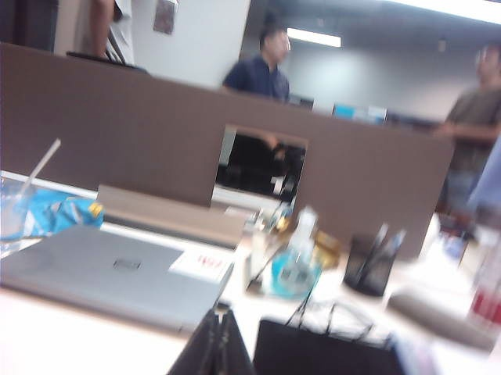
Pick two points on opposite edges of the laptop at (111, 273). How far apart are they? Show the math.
Real span ~ 32.0 cm
Opposite edges: (19, 252), (218, 299)
Span in the image = sqrt((218 - 19)**2 + (299 - 252)**2) = 204 px
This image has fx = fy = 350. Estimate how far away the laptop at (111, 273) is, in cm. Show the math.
Distance from the camera = focal length * real span / span in the image = 350 * 32.0 / 204 = 54.9 cm
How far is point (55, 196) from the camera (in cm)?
79.5
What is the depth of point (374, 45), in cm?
374.4
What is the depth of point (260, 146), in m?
0.84
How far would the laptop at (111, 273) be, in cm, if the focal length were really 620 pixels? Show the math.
Distance from the camera = focal length * real span / span in the image = 620 * 32.0 / 204 = 97.3 cm
